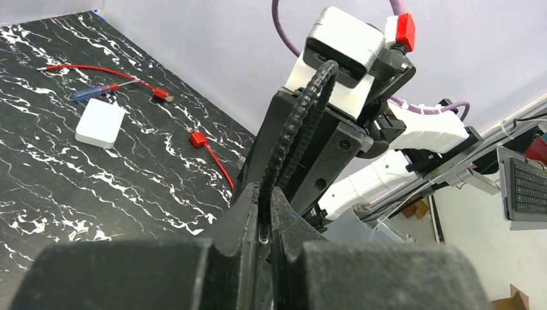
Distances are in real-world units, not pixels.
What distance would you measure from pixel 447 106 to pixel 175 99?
2.065ft

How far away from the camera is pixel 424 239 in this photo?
2693 millimetres

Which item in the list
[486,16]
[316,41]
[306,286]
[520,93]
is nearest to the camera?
[306,286]

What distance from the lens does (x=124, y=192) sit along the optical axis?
52.8cm

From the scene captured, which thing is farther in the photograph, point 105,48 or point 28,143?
point 105,48

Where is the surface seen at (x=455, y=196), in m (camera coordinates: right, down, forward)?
(2.056, 0.420, 3.030)

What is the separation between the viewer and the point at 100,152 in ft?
1.795

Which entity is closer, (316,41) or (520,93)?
(316,41)

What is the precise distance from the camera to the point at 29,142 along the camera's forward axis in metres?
0.486

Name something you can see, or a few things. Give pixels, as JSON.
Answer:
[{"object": "ribbed cable", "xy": [293, 123]}]

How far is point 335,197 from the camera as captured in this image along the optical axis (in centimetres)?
56.9

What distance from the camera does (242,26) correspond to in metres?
0.722

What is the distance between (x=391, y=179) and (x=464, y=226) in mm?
2800

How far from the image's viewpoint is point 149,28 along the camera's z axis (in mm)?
800

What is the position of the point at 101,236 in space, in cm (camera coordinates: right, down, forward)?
(-27.9, 13.1, 46.3)

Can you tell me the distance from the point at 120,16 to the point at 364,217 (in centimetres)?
96.7

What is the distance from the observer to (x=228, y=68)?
2.625 ft

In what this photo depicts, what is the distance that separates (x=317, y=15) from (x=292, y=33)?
7.2 cm
